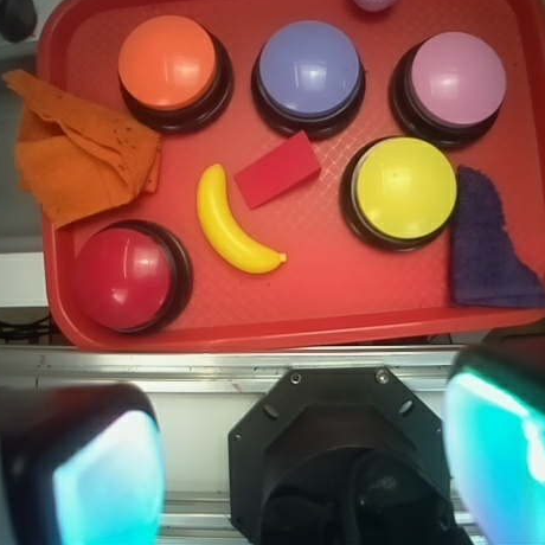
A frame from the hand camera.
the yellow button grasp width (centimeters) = 8
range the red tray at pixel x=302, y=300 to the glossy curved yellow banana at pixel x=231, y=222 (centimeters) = 8
